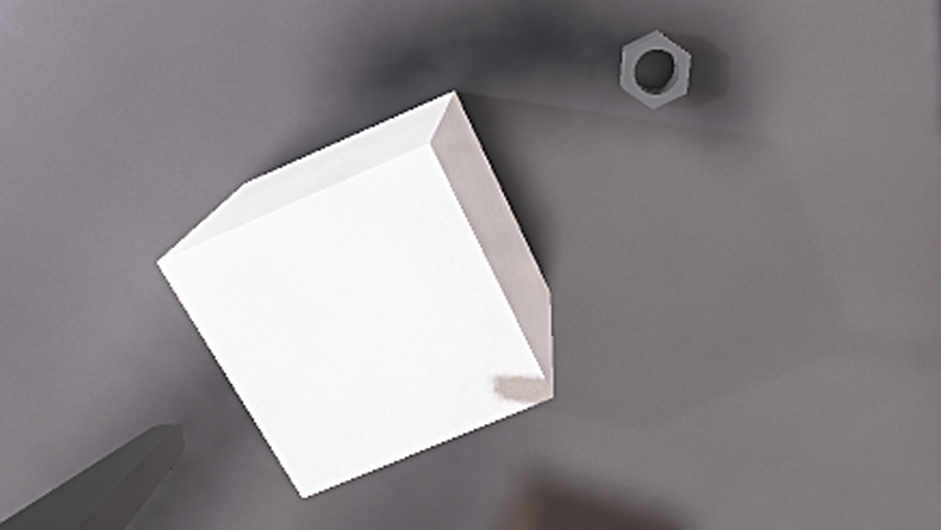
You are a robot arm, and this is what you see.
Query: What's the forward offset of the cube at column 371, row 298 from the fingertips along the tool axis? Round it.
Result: 3 cm
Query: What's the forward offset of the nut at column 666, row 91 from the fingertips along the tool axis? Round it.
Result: 7 cm
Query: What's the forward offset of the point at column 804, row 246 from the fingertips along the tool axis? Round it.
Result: 8 cm
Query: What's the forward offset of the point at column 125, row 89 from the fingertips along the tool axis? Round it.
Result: 8 cm
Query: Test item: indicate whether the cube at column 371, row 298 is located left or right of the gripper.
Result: left
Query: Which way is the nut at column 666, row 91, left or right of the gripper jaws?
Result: right
